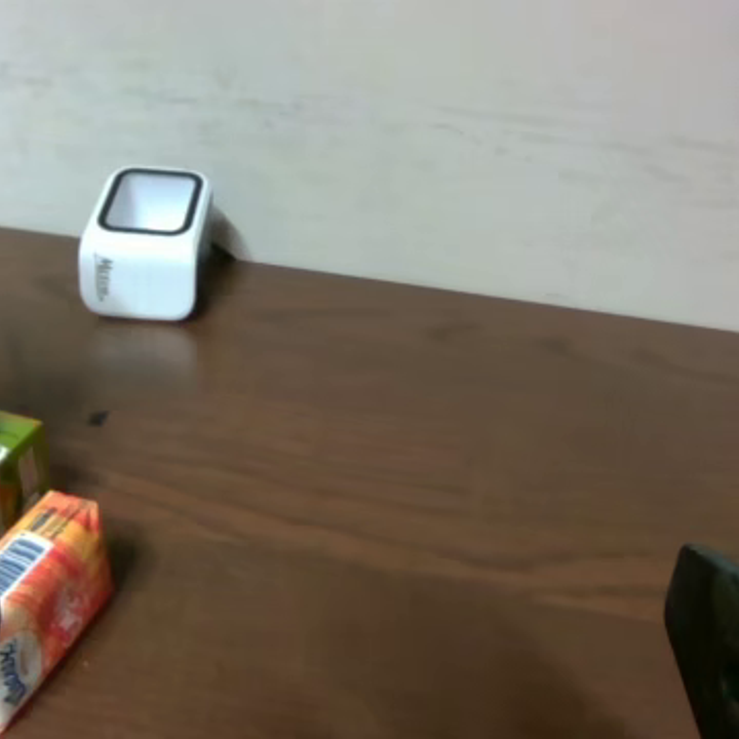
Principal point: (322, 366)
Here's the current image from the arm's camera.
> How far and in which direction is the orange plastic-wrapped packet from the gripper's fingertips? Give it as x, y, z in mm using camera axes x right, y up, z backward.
(-100, -35, -148)
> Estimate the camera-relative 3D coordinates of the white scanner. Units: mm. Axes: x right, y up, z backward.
(-129, 85, -484)
